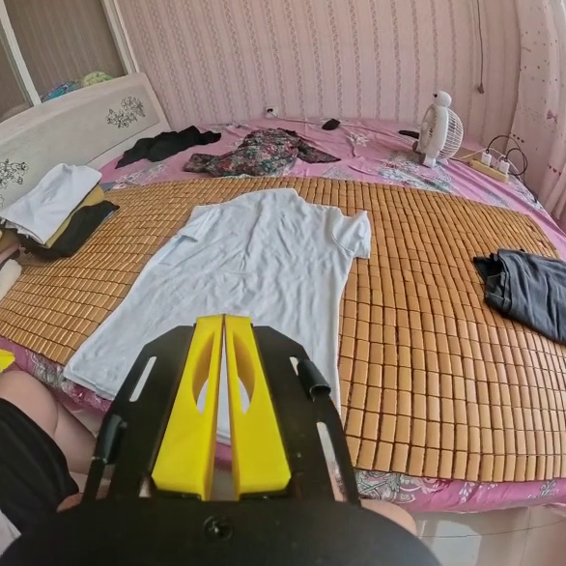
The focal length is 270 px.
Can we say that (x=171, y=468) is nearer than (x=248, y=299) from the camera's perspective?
Yes

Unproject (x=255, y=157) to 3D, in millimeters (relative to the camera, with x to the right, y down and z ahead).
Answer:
(-89, -485, 994)

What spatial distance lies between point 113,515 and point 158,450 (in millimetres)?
22

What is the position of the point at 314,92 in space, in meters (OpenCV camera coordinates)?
(0.275, -1.289, 1.623)

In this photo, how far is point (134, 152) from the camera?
139.6 cm

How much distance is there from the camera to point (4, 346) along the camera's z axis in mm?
459

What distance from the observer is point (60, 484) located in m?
0.26

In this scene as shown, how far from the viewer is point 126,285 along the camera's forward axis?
1.885 ft

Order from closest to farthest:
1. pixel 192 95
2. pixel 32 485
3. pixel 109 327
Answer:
pixel 32 485
pixel 109 327
pixel 192 95

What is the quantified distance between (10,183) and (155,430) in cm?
147.4

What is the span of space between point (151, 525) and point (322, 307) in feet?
1.58

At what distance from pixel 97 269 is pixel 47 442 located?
483 mm

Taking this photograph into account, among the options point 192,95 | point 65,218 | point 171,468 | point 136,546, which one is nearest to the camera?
point 136,546

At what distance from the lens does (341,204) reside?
2.608ft

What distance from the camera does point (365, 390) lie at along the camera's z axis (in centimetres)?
38.8

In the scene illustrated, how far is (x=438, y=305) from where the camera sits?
19.71 inches

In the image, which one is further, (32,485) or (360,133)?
(360,133)

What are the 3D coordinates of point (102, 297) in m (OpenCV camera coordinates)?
(-0.430, 0.025, 0.549)

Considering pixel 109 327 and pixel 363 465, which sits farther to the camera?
pixel 109 327

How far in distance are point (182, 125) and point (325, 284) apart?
2.00m

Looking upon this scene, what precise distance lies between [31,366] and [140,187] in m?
0.88

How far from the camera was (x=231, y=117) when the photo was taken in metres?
1.80

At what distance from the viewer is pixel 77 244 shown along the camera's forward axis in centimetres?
72.3
